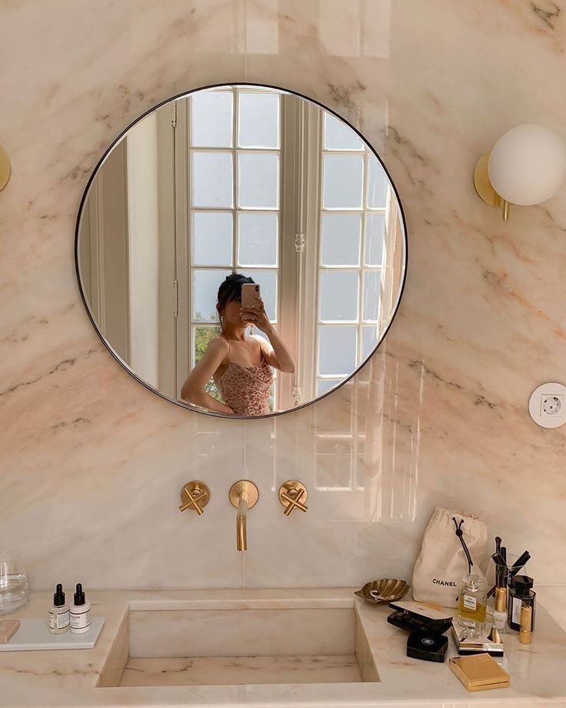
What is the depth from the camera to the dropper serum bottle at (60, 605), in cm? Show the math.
Edge pixels: (59, 583), (58, 633)
Physical size across the view ≈ 9.6 cm
Size in pixels = √((59 − 58)² + (633 − 583)²) = 50 px
Focal length ≈ 690 px
Distance = focal length × physical size ÷ size in pixels = 690 × 9.6 ÷ 50 = 132.5 cm
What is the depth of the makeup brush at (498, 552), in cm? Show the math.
Edge pixels: (497, 536), (496, 585)
Physical size across the view ≈ 10.2 cm
Size in pixels = √((497 − 496)² + (585 − 536)²) = 49 px
Distance = focal length × physical size ÷ size in pixels = 690 × 10.2 ÷ 49 = 143.6 cm
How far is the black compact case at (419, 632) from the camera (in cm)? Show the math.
Edge pixels: (387, 621), (452, 621)
Physical size across the view ≈ 12.6 cm
Size in pixels = 452 − 387 = 65 px
Distance = focal length × physical size ÷ size in pixels = 690 × 12.6 ÷ 65 = 133.8 cm
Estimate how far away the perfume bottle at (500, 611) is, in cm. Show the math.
Edge pixels: (500, 587), (500, 631)
Physical size across the view ≈ 9.0 cm
Size in pixels = 631 − 587 = 44 px
Distance = focal length × physical size ÷ size in pixels = 690 × 9.0 ÷ 44 = 141.1 cm
